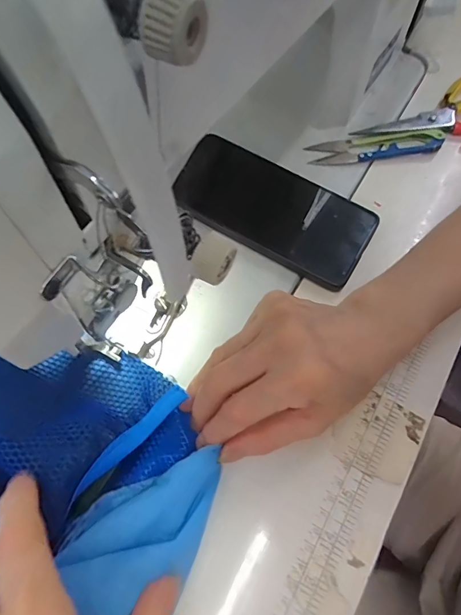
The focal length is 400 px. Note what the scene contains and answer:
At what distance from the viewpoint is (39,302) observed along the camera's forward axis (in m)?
0.14

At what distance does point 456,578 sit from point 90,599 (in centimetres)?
36.2

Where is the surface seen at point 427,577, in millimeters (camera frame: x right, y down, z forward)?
(189, 259, 371)

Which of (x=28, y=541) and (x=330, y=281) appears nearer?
(x=28, y=541)

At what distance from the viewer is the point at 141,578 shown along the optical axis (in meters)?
0.19

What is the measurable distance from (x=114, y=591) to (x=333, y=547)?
12.3 centimetres

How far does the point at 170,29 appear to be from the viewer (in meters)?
0.09

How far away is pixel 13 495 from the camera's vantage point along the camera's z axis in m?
0.18

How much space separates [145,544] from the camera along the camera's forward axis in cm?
20.2

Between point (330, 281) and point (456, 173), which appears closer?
point (330, 281)

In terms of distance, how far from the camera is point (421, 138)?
0.36 metres

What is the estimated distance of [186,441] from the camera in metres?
0.25

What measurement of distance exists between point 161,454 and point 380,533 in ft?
0.46

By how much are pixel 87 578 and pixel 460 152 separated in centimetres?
43.0

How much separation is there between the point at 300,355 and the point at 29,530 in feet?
0.47

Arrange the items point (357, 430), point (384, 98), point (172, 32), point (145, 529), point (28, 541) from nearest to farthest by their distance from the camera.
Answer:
point (172, 32) < point (28, 541) < point (145, 529) < point (357, 430) < point (384, 98)

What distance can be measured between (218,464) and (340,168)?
266 mm

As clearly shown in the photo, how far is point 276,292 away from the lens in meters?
0.24

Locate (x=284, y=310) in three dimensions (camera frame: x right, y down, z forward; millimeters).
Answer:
(30, 2, 222)

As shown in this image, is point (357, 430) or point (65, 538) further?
point (357, 430)

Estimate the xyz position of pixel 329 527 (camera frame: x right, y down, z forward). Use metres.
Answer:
(0.060, 0.132, 0.235)

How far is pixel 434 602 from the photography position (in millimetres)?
362

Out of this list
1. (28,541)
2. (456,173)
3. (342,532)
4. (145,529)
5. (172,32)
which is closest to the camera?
(172,32)
